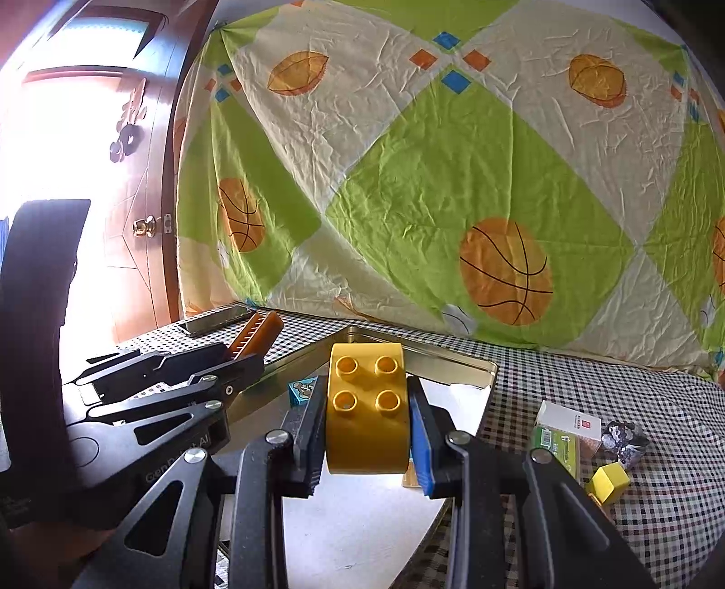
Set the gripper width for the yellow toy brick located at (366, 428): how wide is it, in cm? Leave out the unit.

3.0

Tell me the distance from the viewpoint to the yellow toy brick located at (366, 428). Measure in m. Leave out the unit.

0.095

